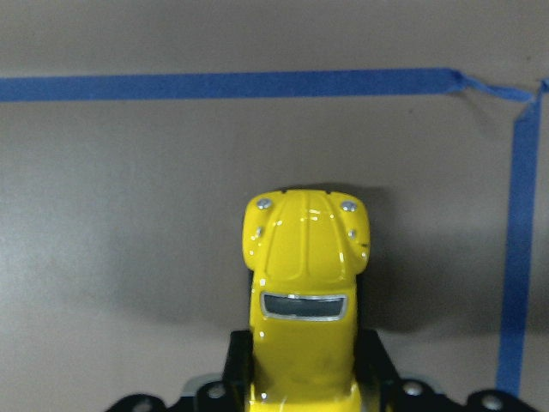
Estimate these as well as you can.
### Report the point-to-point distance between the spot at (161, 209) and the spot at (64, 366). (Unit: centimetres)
My estimate is 9.0cm.

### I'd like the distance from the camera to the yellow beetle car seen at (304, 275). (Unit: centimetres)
Maybe 13.9cm.

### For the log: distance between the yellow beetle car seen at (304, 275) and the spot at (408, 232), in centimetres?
Roughly 5.6cm in a straight line.

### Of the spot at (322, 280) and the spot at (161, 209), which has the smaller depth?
Should be the spot at (322, 280).

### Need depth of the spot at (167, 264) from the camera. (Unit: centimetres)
The depth is 17.7cm.

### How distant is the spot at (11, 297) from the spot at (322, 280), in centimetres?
I'd say 14.7cm.

